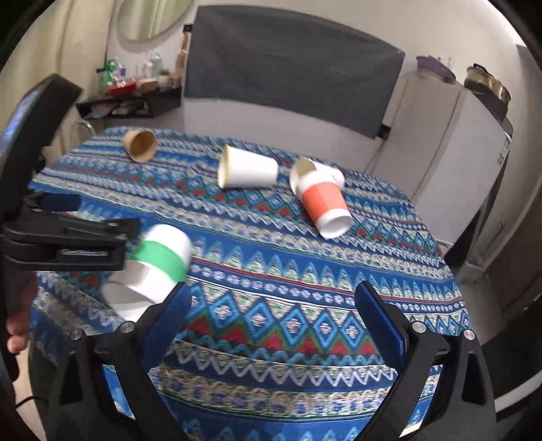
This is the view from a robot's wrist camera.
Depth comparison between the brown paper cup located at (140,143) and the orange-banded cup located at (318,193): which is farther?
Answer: It would be the brown paper cup.
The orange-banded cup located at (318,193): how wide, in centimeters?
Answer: Just about 6.0 centimeters.
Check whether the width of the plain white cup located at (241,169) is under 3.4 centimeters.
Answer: No
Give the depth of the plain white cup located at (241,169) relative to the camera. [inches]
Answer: 12.7 inches.
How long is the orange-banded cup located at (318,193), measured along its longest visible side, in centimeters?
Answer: 11.2 centimeters.
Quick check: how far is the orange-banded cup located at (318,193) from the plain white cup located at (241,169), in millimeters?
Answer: I'd say 127 millimeters.
